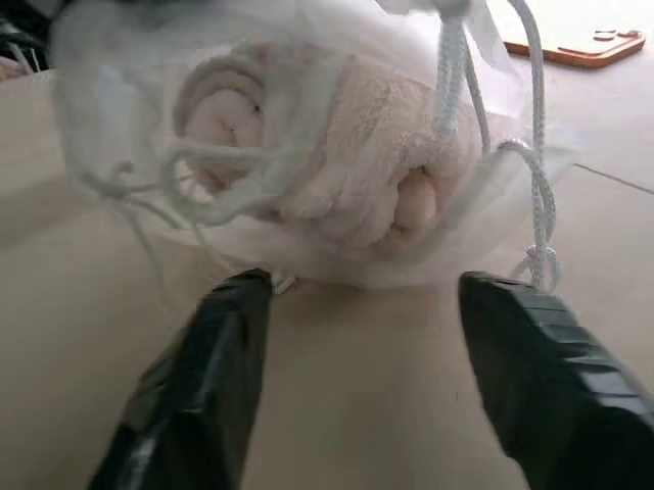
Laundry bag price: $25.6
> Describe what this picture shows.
A pale, fluffy rolled cloth sits in a translucent white bag with white cords on a light surface, with two black gripper jaws in the foreground.
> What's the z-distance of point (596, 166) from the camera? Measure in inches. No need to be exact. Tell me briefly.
Roughly 8 in.
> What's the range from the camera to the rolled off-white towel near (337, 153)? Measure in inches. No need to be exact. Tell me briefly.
Depth: 4 in.
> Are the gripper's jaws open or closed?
They are open.
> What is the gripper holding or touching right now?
The gripper doesn't appear to be holding anything; there is empty space between its jaws.
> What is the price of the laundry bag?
$25.6
